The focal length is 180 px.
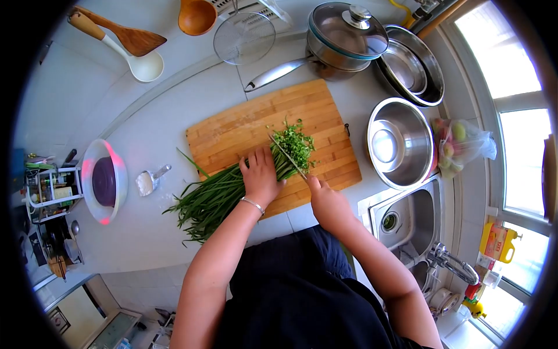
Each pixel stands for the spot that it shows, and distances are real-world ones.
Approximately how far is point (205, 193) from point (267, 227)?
0.20 metres

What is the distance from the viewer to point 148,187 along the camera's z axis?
1.465ft

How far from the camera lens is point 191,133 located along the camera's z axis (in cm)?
45.4

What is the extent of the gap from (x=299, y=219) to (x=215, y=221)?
0.781ft

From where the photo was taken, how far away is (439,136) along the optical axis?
17.56 inches

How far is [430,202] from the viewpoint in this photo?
1.871 feet

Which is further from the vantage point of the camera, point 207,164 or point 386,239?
point 386,239

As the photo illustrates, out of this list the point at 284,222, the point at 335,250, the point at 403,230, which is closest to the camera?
the point at 335,250

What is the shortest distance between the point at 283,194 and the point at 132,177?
0.54 metres

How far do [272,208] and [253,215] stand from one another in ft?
0.43

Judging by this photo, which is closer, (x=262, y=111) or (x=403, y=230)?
(x=262, y=111)

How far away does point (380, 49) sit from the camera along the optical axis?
11.31 inches

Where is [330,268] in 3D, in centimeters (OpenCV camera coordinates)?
(10.3, 20.3, 35.7)

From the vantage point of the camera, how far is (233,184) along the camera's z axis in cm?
44.0

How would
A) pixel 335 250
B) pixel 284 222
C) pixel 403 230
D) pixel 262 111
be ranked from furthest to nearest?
pixel 403 230 → pixel 284 222 → pixel 262 111 → pixel 335 250

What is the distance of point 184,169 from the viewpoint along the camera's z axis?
0.47 m

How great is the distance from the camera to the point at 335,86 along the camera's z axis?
1.551 feet

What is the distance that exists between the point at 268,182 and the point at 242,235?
130 mm

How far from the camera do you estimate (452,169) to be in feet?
1.51

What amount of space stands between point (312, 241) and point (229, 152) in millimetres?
316

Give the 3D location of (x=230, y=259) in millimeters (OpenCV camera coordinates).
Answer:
(-97, 146, 288)

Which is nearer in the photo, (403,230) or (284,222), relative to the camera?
(284,222)

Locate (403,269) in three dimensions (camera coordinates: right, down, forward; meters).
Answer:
(0.231, 0.174, 0.254)
